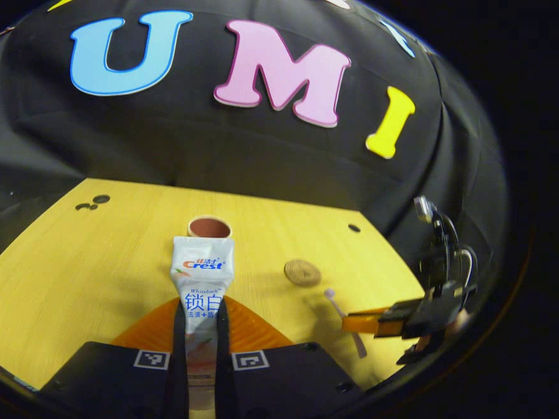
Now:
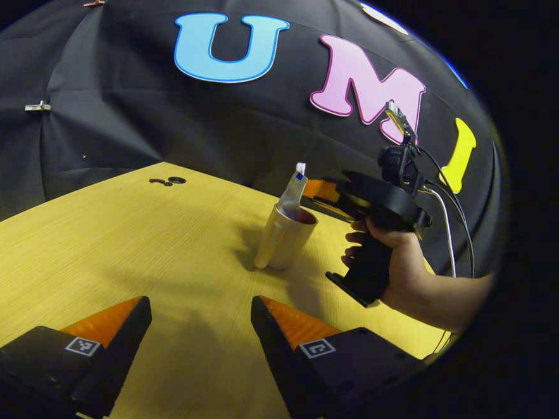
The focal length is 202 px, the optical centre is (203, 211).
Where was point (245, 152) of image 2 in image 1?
[158, 157]
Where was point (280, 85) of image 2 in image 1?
[181, 85]
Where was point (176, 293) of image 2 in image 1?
[126, 318]
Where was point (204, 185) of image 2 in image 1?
[127, 198]
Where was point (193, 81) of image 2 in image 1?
[94, 97]
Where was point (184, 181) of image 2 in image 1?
[108, 198]
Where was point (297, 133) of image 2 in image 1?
[205, 130]
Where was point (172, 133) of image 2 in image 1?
[85, 151]
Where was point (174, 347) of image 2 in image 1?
hidden
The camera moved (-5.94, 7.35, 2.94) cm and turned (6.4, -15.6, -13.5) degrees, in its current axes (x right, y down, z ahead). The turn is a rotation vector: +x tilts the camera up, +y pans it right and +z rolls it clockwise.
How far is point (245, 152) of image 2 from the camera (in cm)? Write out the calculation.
In image 1: (158, 157)
Lens distortion: too large to triangulate
Depth by eye ≈ 55.8 cm
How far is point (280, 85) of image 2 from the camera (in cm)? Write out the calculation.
In image 1: (181, 85)
Lens distortion: too large to triangulate
Depth by eye ≈ 38.9 cm
